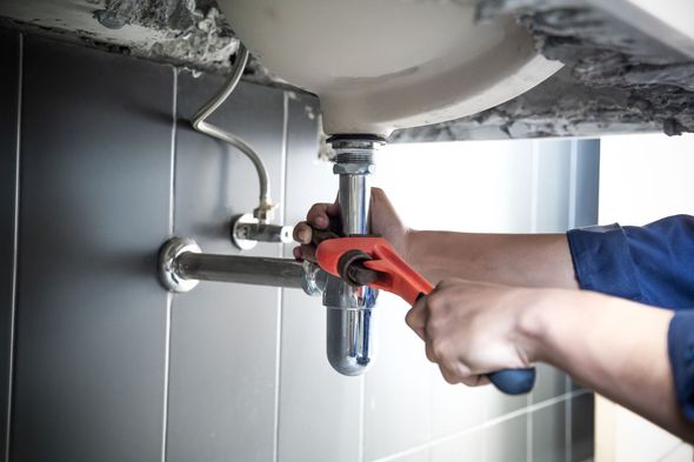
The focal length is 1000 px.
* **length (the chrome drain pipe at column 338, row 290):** 23.5 centimeters
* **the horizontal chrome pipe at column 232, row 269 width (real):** 2.9 centimeters
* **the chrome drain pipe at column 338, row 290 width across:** 4.9 centimeters
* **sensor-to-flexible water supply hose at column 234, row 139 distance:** 119.0 centimeters
